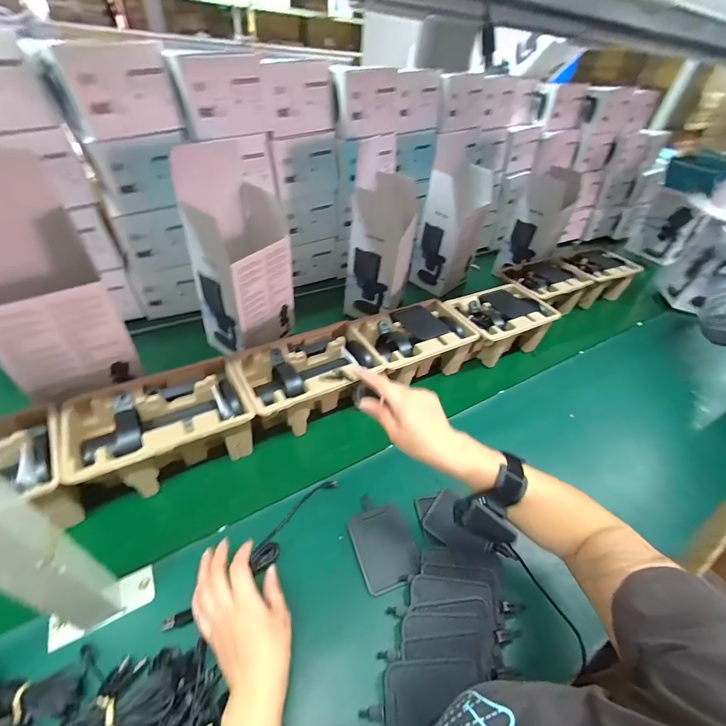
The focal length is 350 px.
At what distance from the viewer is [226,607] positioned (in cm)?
34.8

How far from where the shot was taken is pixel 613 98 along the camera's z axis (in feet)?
3.658

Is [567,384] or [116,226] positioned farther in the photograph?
[567,384]

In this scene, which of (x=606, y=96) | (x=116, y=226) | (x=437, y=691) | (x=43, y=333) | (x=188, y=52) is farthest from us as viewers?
(x=606, y=96)

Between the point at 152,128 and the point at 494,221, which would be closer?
the point at 152,128

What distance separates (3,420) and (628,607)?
715 mm

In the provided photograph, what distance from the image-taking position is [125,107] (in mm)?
558

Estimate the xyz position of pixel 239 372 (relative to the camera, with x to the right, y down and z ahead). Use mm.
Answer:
(-197, 16, 554)

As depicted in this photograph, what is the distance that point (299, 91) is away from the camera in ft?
2.224

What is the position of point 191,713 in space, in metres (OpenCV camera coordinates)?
(-0.160, 0.326, 0.324)

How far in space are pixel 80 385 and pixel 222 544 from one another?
354mm

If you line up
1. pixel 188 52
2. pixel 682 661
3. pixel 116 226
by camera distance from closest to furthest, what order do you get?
1. pixel 682 661
2. pixel 188 52
3. pixel 116 226

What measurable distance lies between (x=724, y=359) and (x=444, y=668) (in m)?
0.909

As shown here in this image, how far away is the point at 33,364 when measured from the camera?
0.483 m

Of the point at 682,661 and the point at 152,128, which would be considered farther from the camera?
the point at 152,128

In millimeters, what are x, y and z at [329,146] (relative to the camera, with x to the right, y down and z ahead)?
(-75, -478, 771)

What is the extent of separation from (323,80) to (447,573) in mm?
891

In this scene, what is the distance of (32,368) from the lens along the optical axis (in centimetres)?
48.5

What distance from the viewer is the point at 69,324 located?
481mm

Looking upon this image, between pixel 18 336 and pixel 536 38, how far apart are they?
1.492 meters

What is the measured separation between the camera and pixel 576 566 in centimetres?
37.1

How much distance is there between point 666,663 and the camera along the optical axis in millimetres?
223

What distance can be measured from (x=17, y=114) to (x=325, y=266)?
1.975 ft
